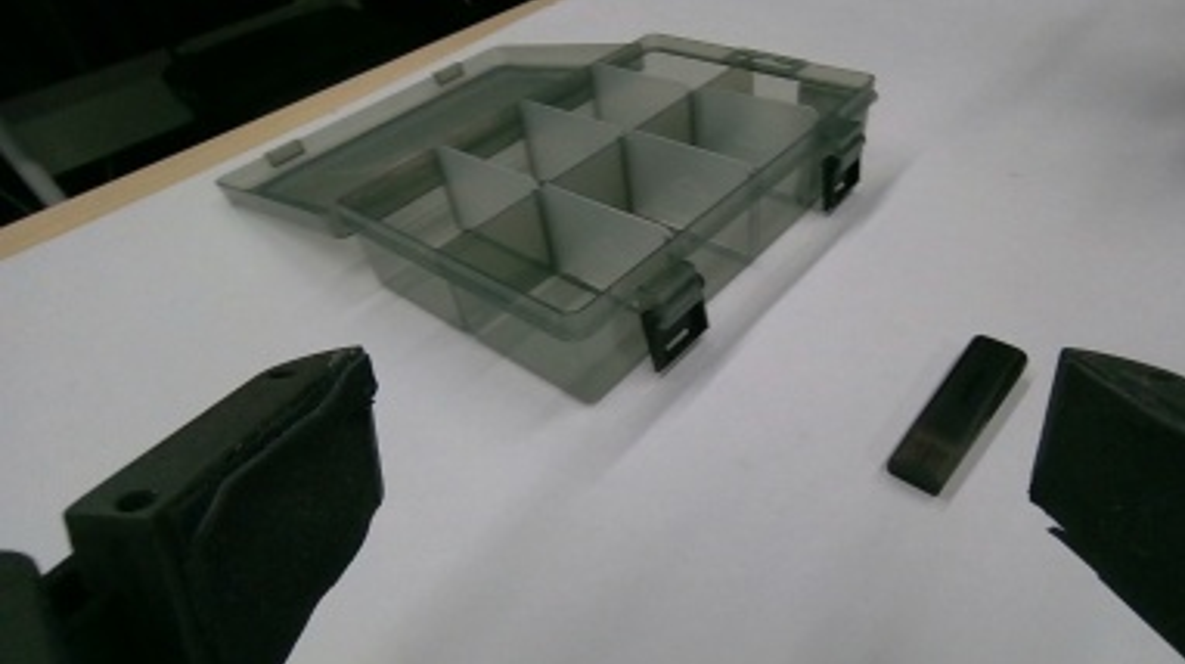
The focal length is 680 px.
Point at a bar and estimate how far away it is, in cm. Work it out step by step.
Location: (960, 414)
Edges: (931, 395), (982, 430)
Apparent size = sqrt((982 - 931)**2 + (430 - 395)**2) = 62 px
Real size ~ 1.7 cm
Distance from the camera = focal length * real size / apparent size = 680 * 1.7 / 62 = 18.6 cm
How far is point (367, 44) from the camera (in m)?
1.192
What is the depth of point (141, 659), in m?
0.061
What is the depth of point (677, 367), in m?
0.235
